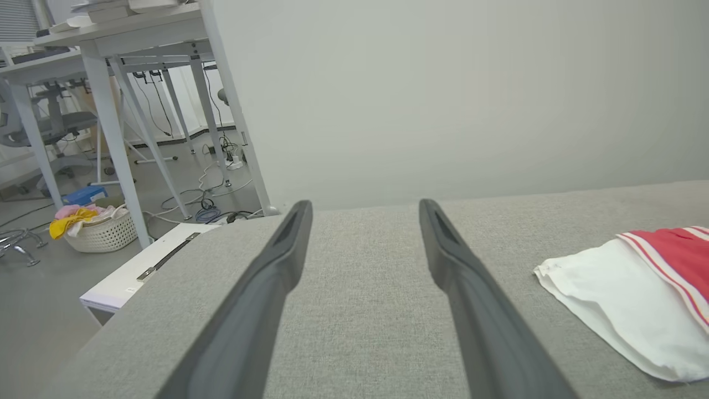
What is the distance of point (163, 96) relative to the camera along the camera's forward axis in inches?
95.18

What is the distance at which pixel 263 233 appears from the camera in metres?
0.42

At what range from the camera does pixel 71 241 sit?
104.3 centimetres

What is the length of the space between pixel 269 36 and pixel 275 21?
30mm

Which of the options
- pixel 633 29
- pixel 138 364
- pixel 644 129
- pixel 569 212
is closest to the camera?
pixel 138 364

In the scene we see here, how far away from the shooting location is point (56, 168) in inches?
77.96

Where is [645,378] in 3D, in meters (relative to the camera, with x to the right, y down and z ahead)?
(0.207, 0.133, 0.175)

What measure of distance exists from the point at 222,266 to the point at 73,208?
126.1cm

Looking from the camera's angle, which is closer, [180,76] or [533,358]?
[533,358]

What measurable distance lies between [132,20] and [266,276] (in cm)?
89.4

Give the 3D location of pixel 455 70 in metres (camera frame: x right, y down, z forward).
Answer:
(0.207, -0.246, 0.548)

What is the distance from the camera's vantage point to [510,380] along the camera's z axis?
53mm

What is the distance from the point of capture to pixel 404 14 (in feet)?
1.67

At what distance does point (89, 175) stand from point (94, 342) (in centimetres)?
259.6

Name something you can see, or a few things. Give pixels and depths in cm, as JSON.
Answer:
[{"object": "laundry basket", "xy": [99, 230], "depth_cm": 102.8}, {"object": "flat sleeve", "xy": [614, 304], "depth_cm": 22.5}]

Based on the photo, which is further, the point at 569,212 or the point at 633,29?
the point at 633,29

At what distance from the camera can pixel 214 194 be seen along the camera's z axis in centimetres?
154.0

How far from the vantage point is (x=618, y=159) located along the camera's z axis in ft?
1.97
